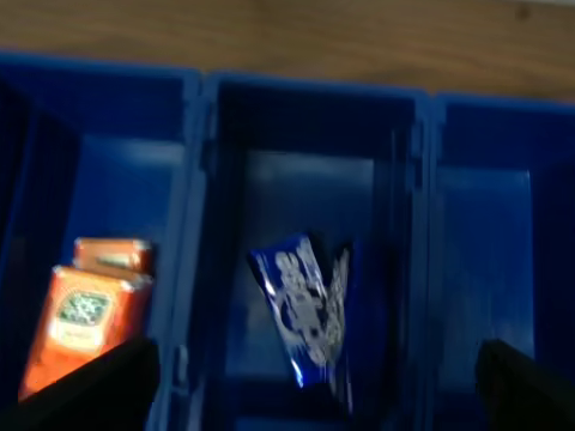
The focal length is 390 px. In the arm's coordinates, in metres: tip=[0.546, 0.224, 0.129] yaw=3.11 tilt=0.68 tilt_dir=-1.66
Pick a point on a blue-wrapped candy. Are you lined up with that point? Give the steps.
Blue-wrapped candy: pixel (304, 304)
Where the gripper would land if lowered vertically: (313, 313)
Error right in the picture: about -0.004 m
Error up in the picture: about 0.005 m
Picture right, in the arm's axes = (cos(yaw), sin(yaw)) = (cos(3.11), sin(3.11)) = (-1.000, 0.032)
Picture up, in the arm's axes = (-sin(yaw), cos(yaw)) = (-0.032, -1.000)
Move = error right * picture right + error up * picture up = -0.004 * (-1.000, 0.032) + 0.005 * (-0.032, -1.000) = (0.004, -0.005) m
Target = tip + move = (0.546, 0.224) + (0.004, -0.005) = (0.550, 0.219) m
Length of the move = sqrt(0.004^2 + (-0.005)^2) = 0.006 m
Lined up (within 0.02 m)? 0.006 < 0.02, so yes
